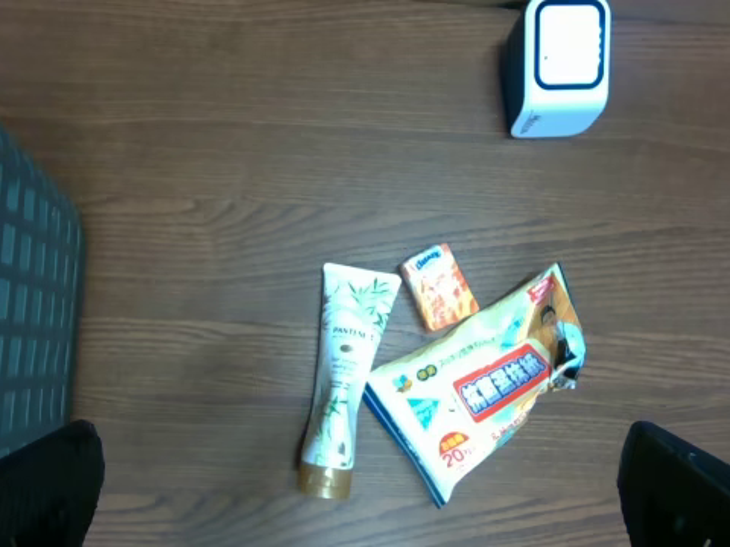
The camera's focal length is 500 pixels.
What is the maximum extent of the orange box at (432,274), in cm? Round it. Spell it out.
eight centimetres

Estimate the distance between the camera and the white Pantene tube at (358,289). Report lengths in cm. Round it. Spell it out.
forty-eight centimetres

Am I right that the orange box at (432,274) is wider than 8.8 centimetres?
nope

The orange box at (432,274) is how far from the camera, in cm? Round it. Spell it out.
forty-eight centimetres

